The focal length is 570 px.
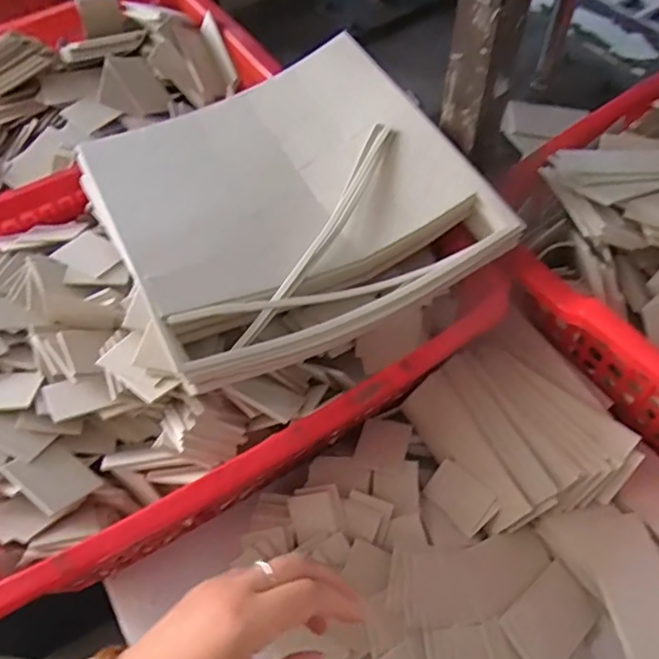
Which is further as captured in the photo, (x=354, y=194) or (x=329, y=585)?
(x=354, y=194)

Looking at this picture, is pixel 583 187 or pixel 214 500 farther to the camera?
pixel 583 187

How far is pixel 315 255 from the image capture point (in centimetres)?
43.9

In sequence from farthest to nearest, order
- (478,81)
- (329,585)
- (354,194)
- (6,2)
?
(6,2) > (354,194) > (478,81) > (329,585)

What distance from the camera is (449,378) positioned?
20.49 inches

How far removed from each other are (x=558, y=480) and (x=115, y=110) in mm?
644

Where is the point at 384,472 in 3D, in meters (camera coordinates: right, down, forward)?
(0.048, 0.125, 0.500)

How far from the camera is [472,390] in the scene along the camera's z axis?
51.3 cm

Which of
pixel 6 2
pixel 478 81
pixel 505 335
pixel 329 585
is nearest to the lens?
pixel 329 585

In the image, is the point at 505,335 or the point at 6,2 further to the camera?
the point at 6,2

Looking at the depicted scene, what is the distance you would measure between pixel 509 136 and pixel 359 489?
0.447 meters

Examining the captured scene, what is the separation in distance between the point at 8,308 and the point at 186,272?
0.162 meters

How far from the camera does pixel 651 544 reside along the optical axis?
453 mm

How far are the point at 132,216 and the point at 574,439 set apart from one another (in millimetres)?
403

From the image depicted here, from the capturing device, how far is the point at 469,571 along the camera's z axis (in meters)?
0.459

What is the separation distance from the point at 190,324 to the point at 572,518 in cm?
35.3

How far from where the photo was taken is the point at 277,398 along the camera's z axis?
43.8cm

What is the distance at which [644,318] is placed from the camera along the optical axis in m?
0.480

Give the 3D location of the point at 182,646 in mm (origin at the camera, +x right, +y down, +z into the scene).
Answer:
(-77, 167, 301)

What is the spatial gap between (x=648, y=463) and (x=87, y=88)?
74.9 cm

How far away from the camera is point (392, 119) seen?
49.4 centimetres

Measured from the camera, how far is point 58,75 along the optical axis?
723 millimetres

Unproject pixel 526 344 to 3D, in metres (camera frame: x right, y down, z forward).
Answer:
(0.180, 0.014, 0.524)
